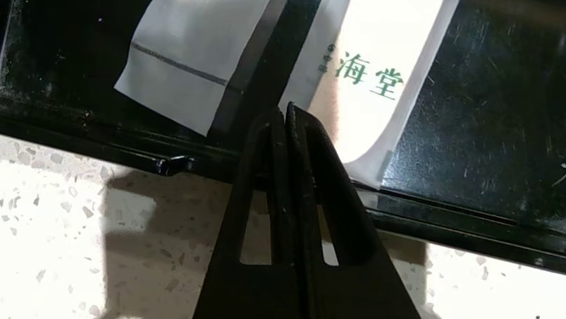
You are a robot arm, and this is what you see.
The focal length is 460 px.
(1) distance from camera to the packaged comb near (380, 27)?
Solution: 14.4 centimeters
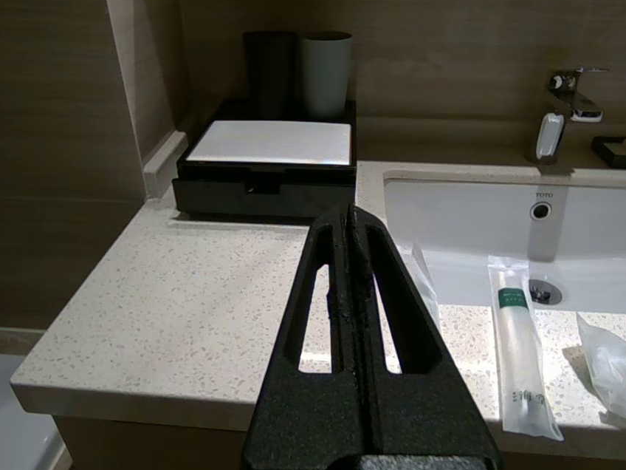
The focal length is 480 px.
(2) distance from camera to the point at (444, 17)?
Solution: 70.5 centimeters
